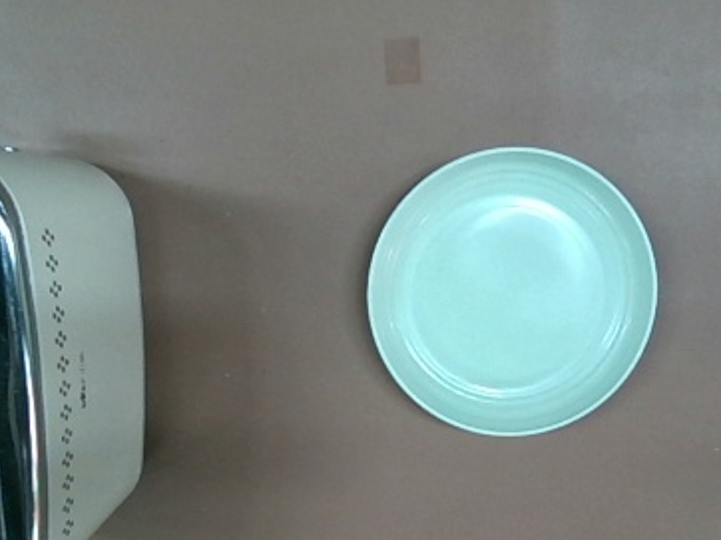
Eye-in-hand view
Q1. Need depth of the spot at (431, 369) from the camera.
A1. 54.2cm

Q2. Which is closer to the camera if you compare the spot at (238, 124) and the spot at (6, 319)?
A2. the spot at (6, 319)

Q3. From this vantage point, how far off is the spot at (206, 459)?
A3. 56.7cm

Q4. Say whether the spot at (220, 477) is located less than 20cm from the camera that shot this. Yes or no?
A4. no

